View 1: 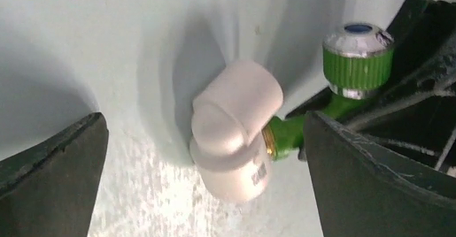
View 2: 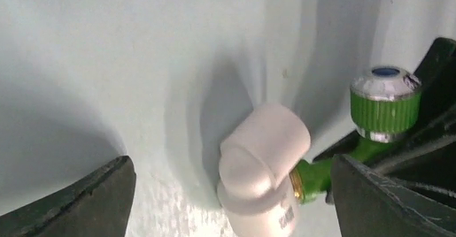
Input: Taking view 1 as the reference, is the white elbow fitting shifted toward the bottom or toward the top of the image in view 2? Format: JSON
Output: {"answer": "toward the bottom"}
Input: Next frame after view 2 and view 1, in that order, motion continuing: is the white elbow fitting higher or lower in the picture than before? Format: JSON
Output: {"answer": "higher"}
